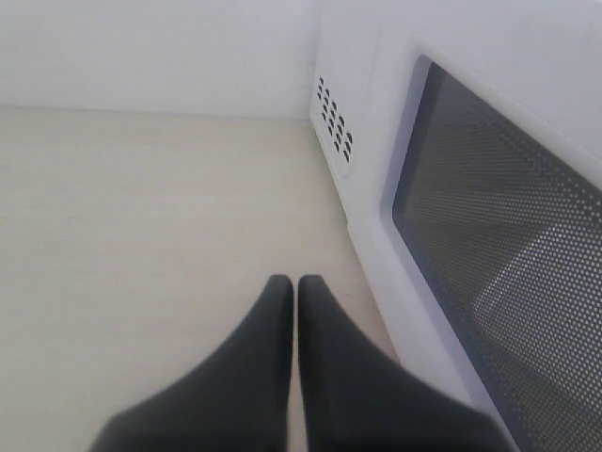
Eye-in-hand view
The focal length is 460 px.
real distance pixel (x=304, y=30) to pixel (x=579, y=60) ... 0.458m
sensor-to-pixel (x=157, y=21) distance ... 0.548m
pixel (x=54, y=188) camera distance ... 0.458m
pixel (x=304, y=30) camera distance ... 0.582m
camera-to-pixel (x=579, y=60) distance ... 0.166m
